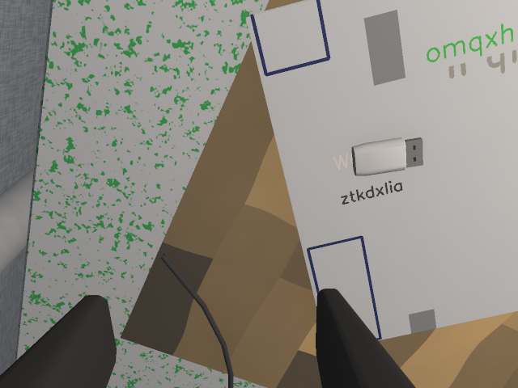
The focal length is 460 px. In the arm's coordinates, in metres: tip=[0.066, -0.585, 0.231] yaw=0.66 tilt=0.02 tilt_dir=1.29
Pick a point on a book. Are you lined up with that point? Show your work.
Book: at (406, 89)
Going straight down, the gripper lands at: (234, 124)
Offset right in the image ≈ 0.086 m
Offset up in the image ≈ 0.021 m
Image right, in the arm's axes = (cos(yaw), sin(yaw)) = (cos(0.66), sin(0.66)) = (0.790, 0.613)
Image up, in the arm's axes = (-sin(yaw), cos(yaw)) = (-0.613, 0.790)
Move = offset right × image right + offset up × image up = 0.086 × (0.790, 0.613) + 0.021 × (-0.613, 0.790) = (0.055, 0.069) m
Target = tip + move = (0.066, -0.585) + (0.055, 0.069) = (0.121, -0.516) m
Distance to move = √(0.055² + 0.069²) = 0.088 m
Lined up (within 0.02 m)? 0.088 ≥ 0.02, so no
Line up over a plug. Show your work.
Plug: at (387, 156)
Going straight down, the gripper lands at: (234, 124)
Offset right in the image ≈ 0.077 m
Offset up in the image ≈ -0.010 m
Image right, in the arm's axes = (cos(yaw), sin(yaw)) = (cos(0.66), sin(0.66)) = (0.790, 0.613)
Image up, in the arm's axes = (-sin(yaw), cos(yaw)) = (-0.613, 0.790)
Move = offset right × image right + offset up × image up = 0.077 × (0.790, 0.613) + (-0.010) × (-0.613, 0.790) = (0.067, 0.039) m
Target = tip + move = (0.066, -0.585) + (0.067, 0.039) = (0.133, -0.546) m
Distance to move = √(0.067² + 0.039²) = 0.078 m
Lined up already (within 0.02 m)? 0.078 ≥ 0.02, so no
